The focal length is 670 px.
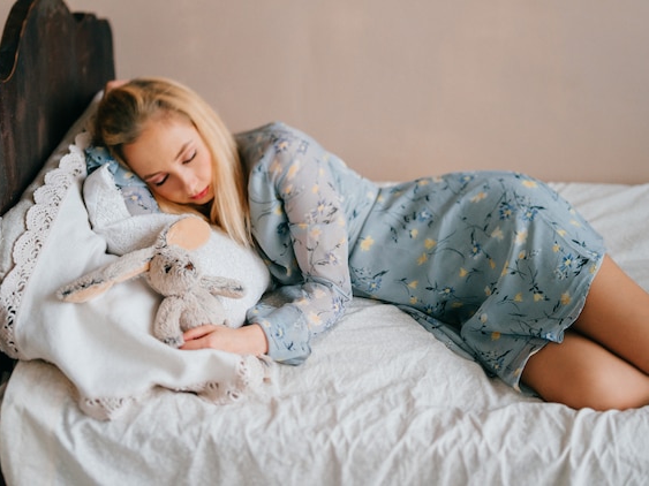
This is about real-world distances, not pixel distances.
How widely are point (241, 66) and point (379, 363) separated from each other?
3.71ft

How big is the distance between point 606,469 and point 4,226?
1.03 metres

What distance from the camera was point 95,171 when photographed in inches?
51.2

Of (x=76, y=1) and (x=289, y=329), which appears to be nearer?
(x=289, y=329)

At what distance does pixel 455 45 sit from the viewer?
1.91 metres

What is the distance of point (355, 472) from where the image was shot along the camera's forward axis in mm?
1035

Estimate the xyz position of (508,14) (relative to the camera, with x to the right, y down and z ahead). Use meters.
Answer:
(0.51, -0.64, 1.86)

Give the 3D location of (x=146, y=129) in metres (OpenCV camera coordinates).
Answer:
(-0.33, -0.21, 1.26)

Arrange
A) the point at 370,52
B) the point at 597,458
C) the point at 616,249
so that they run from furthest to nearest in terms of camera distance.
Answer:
the point at 370,52 → the point at 616,249 → the point at 597,458

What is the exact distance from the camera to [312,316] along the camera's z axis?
4.11ft

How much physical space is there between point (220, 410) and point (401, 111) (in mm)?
1207

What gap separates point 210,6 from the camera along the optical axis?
193 cm

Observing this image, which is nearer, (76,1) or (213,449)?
(213,449)

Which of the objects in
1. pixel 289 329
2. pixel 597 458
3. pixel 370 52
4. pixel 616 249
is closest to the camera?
pixel 597 458

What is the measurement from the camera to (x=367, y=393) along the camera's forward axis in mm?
1141

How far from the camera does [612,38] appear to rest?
1849 mm

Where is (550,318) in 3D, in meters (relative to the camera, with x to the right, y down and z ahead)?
(0.41, 0.14, 1.22)

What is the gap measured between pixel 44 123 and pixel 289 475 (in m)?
0.89

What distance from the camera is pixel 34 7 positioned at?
1350 mm

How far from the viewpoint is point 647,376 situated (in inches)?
46.0

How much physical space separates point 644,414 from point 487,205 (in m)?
0.49

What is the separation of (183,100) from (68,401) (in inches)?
23.5
